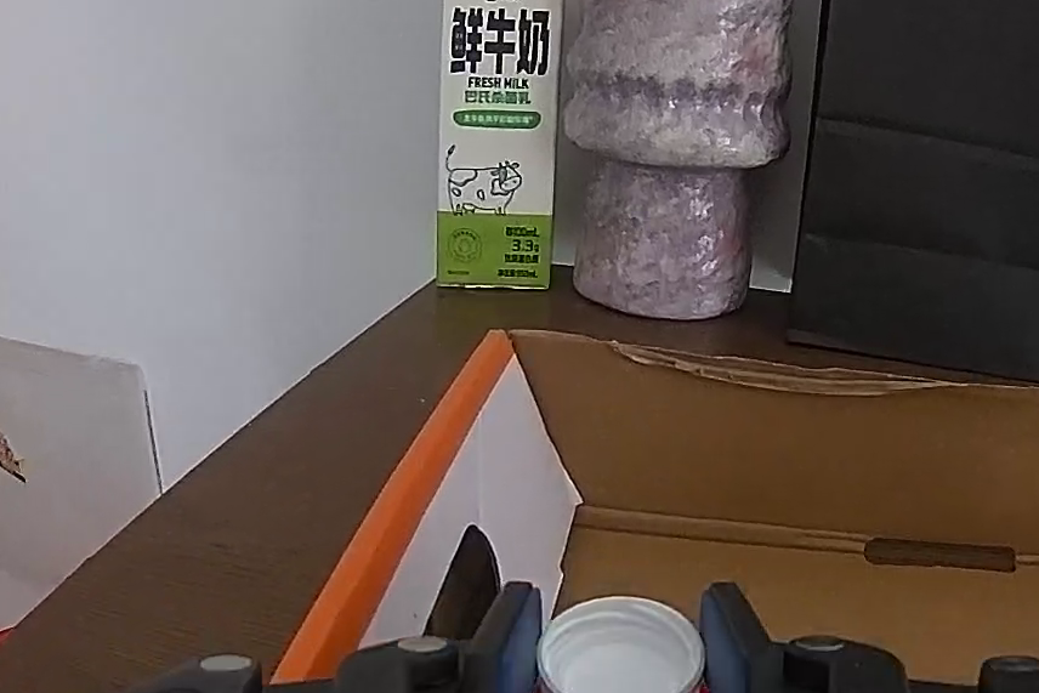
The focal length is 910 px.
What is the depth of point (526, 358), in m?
0.301
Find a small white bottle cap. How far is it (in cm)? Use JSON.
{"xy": [620, 664], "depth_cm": 13.2}
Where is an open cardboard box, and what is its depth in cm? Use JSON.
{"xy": [875, 446], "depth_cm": 30.2}
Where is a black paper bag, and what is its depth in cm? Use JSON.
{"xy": [1033, 94], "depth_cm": 44.3}
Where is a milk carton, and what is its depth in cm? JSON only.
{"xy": [499, 106], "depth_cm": 52.2}
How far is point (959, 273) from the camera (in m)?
0.484
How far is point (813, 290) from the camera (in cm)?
50.3
